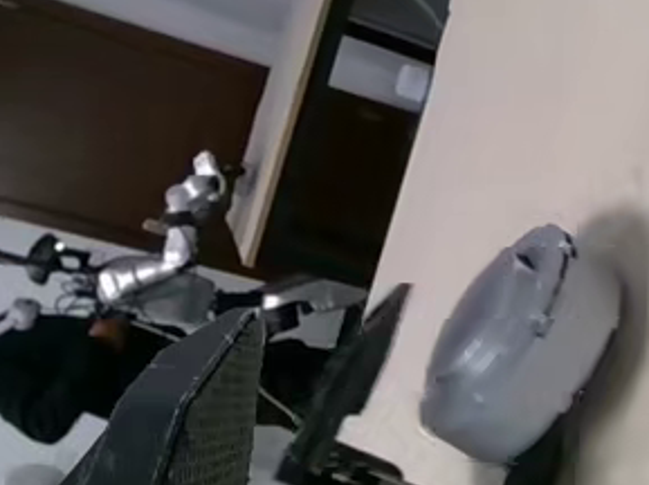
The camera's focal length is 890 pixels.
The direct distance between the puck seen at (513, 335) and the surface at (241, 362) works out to 23 cm.
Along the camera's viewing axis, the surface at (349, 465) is 32 cm out.
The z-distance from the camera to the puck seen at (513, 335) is 32 cm.
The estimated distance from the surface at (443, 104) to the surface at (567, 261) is 36 cm.
